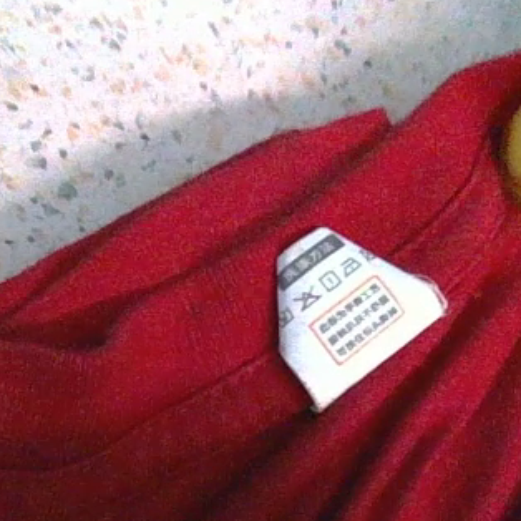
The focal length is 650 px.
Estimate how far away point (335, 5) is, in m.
0.160
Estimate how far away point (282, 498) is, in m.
0.098
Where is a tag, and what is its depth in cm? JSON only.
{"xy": [352, 319], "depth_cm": 10.1}
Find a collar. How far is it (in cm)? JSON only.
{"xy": [181, 394], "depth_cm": 10.0}
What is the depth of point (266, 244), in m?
0.106
